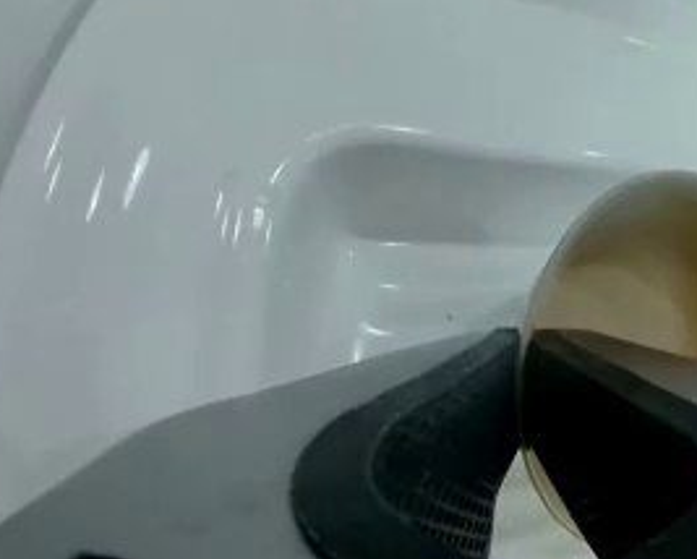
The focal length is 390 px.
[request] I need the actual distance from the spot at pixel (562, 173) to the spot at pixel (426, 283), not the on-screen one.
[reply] The 3D distance between the spot at pixel (562, 173) and the spot at pixel (426, 283) comes to 2.8 inches.
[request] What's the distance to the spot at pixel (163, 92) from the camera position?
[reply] Looking through the camera, the spot at pixel (163, 92) is about 4.1 inches away.
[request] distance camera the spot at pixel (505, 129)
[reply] From the viewpoint of this photo, the spot at pixel (505, 129) is 4.8 inches away.
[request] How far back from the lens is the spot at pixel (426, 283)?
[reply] The spot at pixel (426, 283) is at a depth of 6.5 inches.
